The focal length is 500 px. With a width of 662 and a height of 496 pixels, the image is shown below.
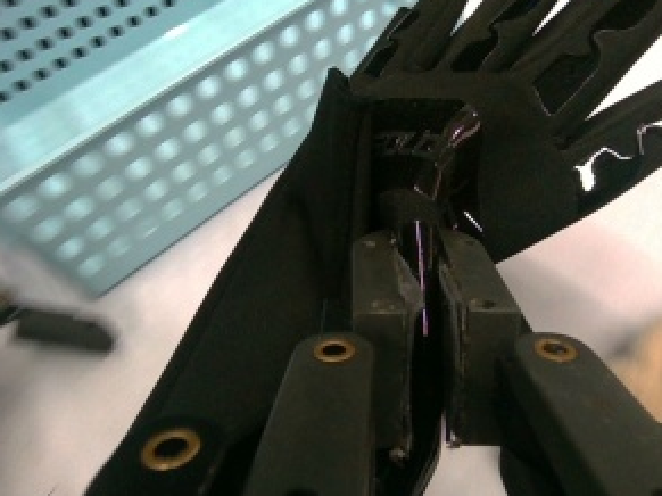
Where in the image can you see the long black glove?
(481,142)

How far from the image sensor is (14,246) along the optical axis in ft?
0.703

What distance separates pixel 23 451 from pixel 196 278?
0.102m

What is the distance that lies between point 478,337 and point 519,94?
65 mm

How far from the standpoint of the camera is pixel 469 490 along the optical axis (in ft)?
0.567

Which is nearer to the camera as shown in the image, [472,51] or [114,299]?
[472,51]

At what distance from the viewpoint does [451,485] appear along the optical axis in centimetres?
17.5

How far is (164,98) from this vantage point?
0.212 metres

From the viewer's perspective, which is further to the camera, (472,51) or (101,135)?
(101,135)

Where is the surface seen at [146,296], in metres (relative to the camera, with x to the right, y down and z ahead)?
(-0.091, 0.024, 0.254)

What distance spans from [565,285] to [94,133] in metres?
0.203

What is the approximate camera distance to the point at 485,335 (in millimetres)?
71

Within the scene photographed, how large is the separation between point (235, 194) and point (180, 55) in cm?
15.5

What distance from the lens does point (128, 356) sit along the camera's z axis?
0.781ft

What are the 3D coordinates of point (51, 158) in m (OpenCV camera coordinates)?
(-0.108, -0.035, 0.200)

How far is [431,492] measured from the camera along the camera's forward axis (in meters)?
0.175

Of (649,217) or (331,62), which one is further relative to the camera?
(331,62)

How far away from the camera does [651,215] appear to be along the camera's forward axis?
0.212m
